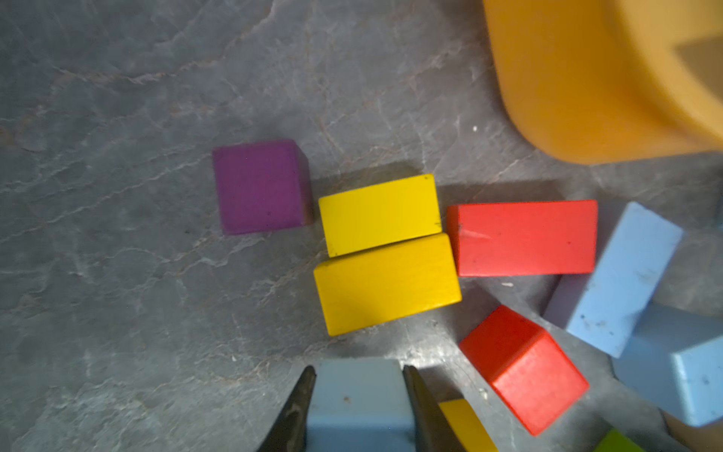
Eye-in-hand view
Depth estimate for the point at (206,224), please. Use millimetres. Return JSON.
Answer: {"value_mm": 117}
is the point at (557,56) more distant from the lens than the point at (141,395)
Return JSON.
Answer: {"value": false}
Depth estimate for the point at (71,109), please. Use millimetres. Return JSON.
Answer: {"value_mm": 113}
